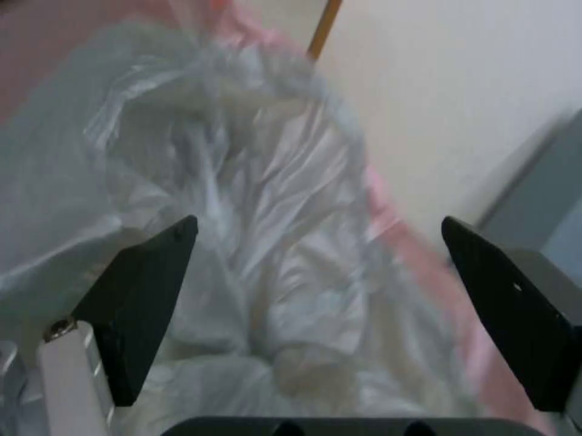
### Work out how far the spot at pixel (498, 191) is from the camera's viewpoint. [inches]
37.9 in

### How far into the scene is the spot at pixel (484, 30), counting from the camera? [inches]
27.2 in

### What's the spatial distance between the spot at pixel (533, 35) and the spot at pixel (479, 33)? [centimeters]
15.0 cm

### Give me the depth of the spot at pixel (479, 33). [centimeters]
69.1 cm

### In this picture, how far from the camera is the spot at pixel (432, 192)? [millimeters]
918 mm

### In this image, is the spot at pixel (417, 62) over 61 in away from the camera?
no

